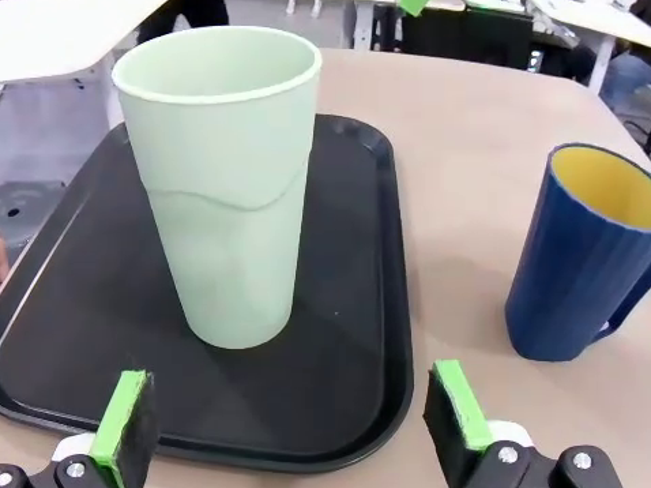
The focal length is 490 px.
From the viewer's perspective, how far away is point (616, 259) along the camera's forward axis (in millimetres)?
210

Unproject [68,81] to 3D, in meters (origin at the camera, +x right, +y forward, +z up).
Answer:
(-1.548, 2.606, 0.998)

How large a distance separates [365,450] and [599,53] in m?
1.811

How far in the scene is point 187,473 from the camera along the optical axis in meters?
0.220

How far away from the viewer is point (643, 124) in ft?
8.522

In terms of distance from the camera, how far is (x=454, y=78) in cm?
60.5

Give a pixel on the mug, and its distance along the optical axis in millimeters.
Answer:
(584,254), 216 millimeters

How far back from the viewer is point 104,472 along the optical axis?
3.56 inches

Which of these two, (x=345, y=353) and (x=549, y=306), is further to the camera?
(x=345, y=353)

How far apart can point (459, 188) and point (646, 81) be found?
2.173m

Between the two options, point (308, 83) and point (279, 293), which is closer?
point (308, 83)

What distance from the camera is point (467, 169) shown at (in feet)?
1.434

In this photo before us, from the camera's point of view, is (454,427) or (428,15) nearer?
(454,427)

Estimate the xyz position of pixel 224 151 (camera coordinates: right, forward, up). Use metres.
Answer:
(-0.037, 0.177, 0.034)

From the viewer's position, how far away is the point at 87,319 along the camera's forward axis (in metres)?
0.282

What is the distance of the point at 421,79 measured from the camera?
1.947 ft

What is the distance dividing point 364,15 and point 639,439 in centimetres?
146.6

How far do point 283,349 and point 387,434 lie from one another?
80 millimetres
